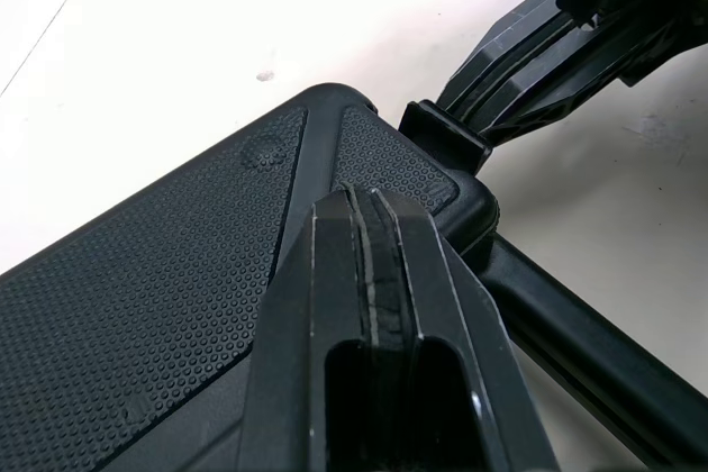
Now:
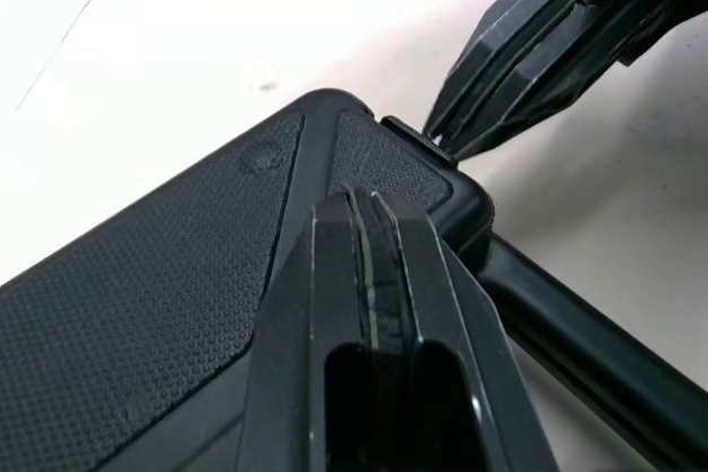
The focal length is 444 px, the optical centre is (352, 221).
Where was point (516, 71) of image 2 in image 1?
moved
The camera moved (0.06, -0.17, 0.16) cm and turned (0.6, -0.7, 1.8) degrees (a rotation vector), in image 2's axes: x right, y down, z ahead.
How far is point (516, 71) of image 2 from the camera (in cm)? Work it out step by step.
In image 1: it moved, so can't triangulate
Estimated depth ≈ 11.7 cm
